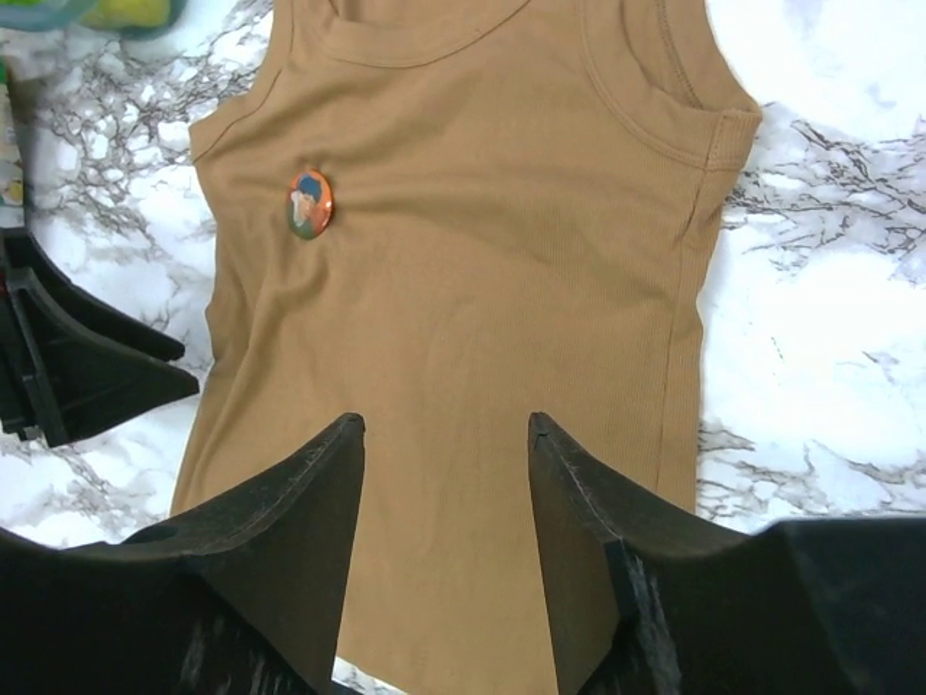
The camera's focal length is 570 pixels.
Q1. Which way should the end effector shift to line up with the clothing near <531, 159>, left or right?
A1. Right for the clothing near <531, 159>.

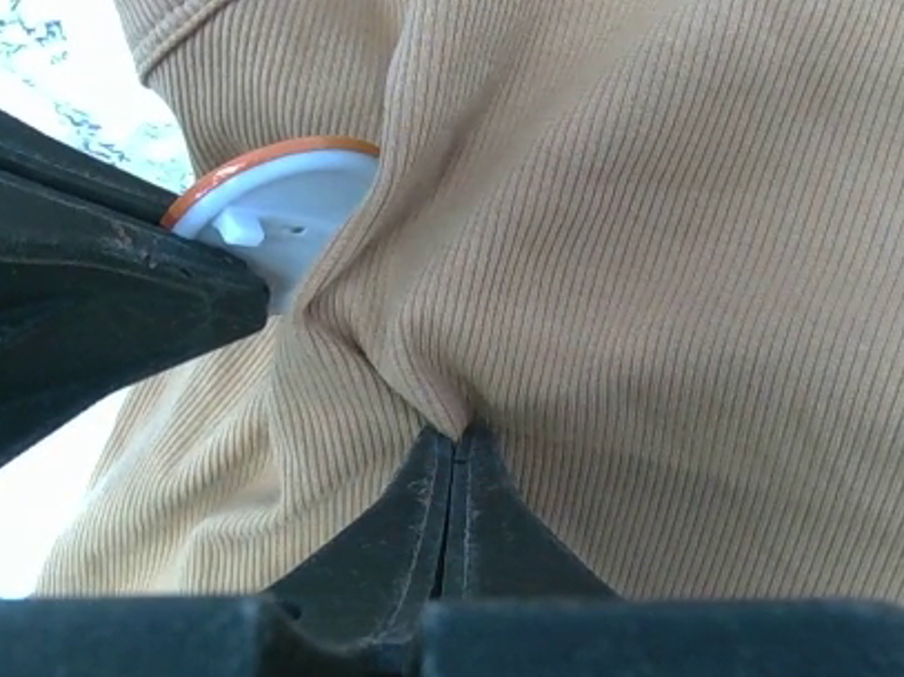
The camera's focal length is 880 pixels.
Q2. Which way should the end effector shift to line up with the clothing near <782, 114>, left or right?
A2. Right for the clothing near <782, 114>.

